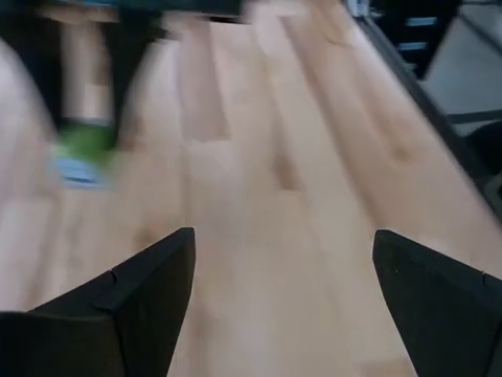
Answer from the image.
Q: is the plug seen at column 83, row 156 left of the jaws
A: yes
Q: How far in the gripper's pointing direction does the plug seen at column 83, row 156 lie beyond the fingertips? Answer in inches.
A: 3.7 inches
